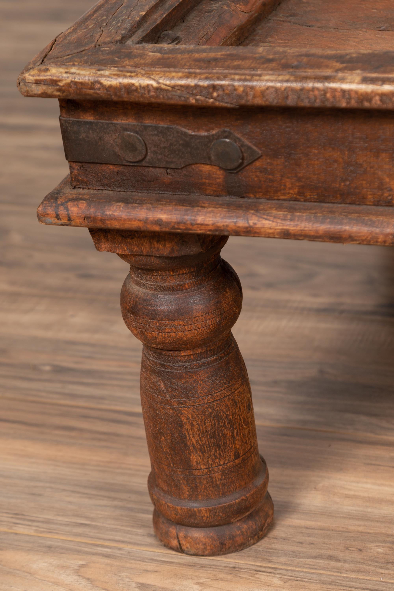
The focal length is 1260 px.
From one end to the other, the turned wooden leg at pixel (194, 390) is roughly 0.247m.
From one end to the other, the rusted metal hardware at pixel (152, 145) is roughly 0.133m.
The turned wooden leg at pixel (194, 390) is roughly 0.083m across.
